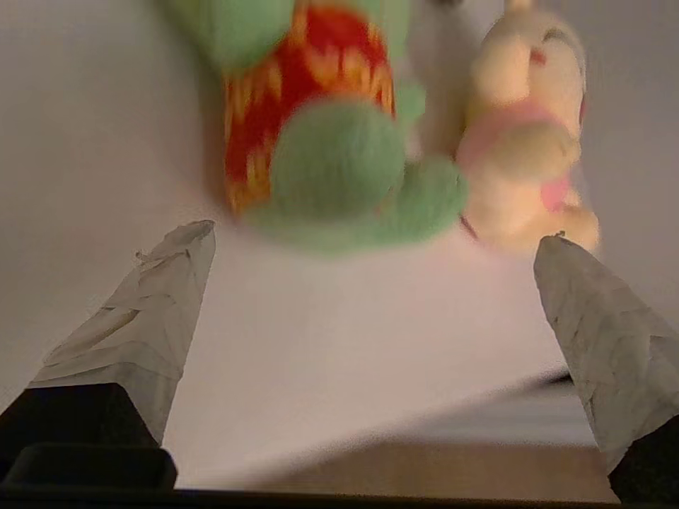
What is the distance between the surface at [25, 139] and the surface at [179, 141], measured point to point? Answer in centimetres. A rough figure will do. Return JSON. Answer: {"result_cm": 5}
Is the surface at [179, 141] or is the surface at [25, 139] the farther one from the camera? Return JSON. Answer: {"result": "surface at [179, 141]"}
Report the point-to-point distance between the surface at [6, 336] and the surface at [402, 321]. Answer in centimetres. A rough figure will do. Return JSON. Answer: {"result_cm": 17}
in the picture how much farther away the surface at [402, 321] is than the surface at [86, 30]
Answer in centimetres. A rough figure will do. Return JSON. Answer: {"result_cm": 7}
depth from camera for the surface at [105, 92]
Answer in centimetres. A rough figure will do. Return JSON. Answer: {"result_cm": 17}
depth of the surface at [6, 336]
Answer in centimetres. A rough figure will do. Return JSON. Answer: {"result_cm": 13}
